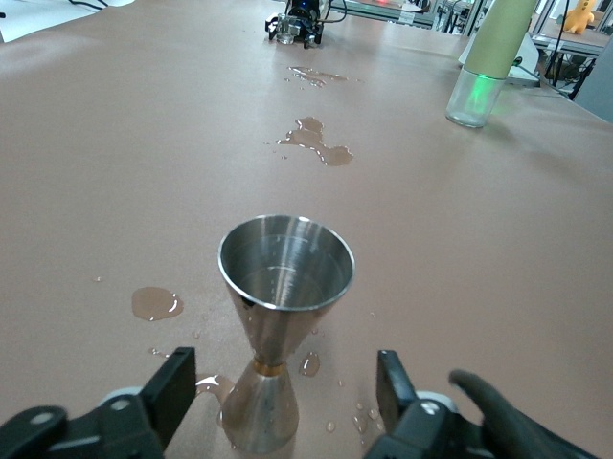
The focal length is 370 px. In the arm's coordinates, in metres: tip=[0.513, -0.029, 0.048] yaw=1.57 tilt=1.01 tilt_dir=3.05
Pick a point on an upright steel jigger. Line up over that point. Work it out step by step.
Upright steel jigger: pixel (283, 316)
Where the gripper would land: (284, 381)
Error right in the image ≈ -0.006 m
Error up in the image ≈ -0.014 m (measured parallel to the ground, though from here the point appears above the landing spot)
Image right, in the arm's axes = (cos(yaw), sin(yaw)) = (cos(1.57), sin(1.57)) = (0.001, 1.000)
Image up, in the arm's axes = (-sin(yaw), cos(yaw)) = (-1.000, 0.001)
Move = error right × image right + error up × image up = -0.006 × (0.001, 1.000) + (-0.014) × (-1.000, 0.001) = (0.014, -0.006) m
Goal = tip + move = (0.513, -0.029) + (0.014, -0.006) = (0.527, -0.035) m
Length of the move = √(0.014² + (-0.006)²) = 0.015 m
Lined up before moving (within 0.02 m)? 0.015 < 0.02, so yes
